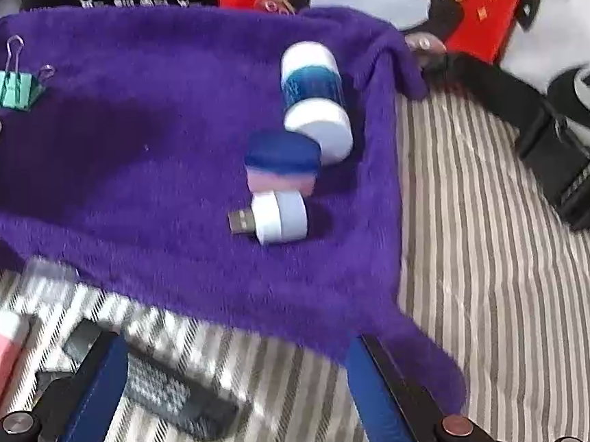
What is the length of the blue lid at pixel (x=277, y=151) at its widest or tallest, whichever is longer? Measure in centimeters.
3.4
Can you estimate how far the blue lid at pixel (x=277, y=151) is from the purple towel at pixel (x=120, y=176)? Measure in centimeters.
9.3
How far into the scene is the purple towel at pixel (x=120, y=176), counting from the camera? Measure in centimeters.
23.1
